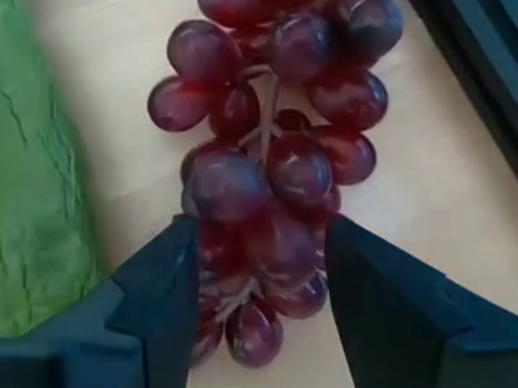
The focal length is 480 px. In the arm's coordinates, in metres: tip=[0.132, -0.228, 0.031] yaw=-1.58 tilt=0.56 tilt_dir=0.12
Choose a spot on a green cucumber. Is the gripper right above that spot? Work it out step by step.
Green cucumber: at (9, 132)
Going straight down, the gripper lands at: (266, 236)
Gap right in the picture: about -0.072 m
Gap up in the picture: about 0.029 m
Picture right, in the arm's axes = (cos(yaw), sin(yaw)) = (cos(-1.58), sin(-1.58)) = (-0.009, -1.000)
Picture up, in the arm's axes = (-sin(yaw), cos(yaw)) = (1.000, -0.009)
Move = gap right * picture right + gap up * picture up = -0.072 * (-0.009, -1.000) + 0.029 * (1.000, -0.009) = (0.030, 0.072) m
Goal = tip + move = (0.132, -0.228) + (0.030, 0.072) = (0.162, -0.156) m
Distance to move = sqrt(0.030^2 + 0.072^2) = 0.078 m
Lined up (within 0.02 m)? 0.078 >= 0.02, so no
